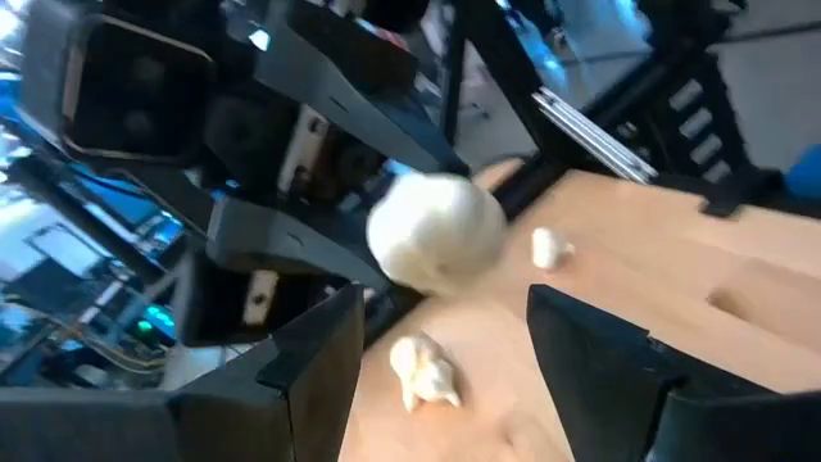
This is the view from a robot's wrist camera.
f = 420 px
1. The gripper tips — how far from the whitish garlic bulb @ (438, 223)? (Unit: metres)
0.025
